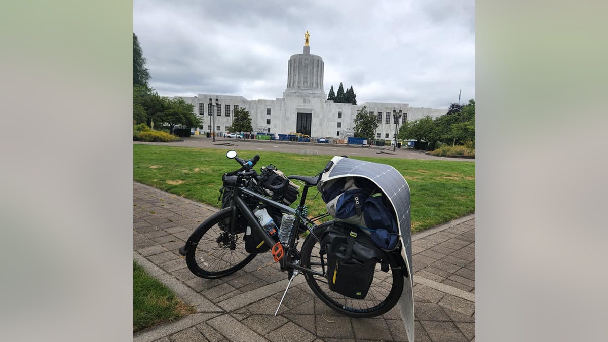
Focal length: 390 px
Give me the width of the black pannier bag near (349, 260), please. Measure in metres. Round it. Format: JSON

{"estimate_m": 0.3}

The black pannier bag near (349, 260) is how far from the blue backpack near (362, 211) (metres)? Round it. Format: JSON

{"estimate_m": 0.3}

